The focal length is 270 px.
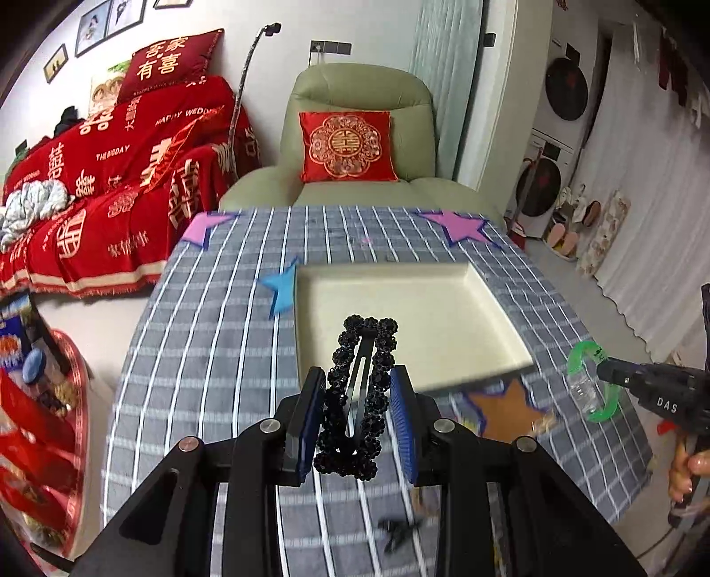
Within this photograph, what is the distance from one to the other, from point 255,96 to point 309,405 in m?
1.905

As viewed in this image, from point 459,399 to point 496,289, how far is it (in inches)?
9.75

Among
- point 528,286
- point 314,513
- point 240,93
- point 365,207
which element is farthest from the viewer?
point 240,93

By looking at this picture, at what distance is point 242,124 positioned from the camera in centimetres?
123.7

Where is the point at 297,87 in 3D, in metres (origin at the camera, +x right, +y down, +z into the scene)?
(-0.317, -1.120, 1.065)

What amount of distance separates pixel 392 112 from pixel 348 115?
265mm

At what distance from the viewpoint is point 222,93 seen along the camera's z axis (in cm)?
107.5

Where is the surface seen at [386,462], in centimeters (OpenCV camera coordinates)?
(2.7, 15.4, 23.4)

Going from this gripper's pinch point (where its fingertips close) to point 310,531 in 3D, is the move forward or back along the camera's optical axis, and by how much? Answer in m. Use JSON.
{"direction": "forward", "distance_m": 0.047}

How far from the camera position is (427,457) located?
6.6 cm

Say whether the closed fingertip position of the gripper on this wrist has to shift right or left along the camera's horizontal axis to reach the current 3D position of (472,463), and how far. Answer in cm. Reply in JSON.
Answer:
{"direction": "right", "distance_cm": 3.0}

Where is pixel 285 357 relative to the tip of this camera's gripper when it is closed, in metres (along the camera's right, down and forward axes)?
(-0.086, 0.029, 0.182)

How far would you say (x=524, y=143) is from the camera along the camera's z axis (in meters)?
1.086

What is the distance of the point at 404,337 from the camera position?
1.150ft

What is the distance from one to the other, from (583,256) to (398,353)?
236.3cm

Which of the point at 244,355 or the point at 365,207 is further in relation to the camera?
the point at 365,207

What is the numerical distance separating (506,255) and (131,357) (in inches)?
28.78

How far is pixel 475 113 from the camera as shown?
3.609 ft

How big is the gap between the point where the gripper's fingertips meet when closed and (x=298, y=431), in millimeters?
60

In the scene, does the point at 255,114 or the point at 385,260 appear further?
the point at 255,114

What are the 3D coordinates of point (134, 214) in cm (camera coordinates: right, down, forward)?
(-92.7, -37.0, 80.9)

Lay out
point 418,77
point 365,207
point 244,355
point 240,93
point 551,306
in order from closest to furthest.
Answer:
1. point 244,355
2. point 551,306
3. point 365,207
4. point 240,93
5. point 418,77

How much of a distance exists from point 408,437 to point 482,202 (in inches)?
40.65

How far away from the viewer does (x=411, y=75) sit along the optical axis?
1.088 metres

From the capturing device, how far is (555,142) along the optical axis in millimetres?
1327

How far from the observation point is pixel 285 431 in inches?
2.92

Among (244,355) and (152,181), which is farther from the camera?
(152,181)
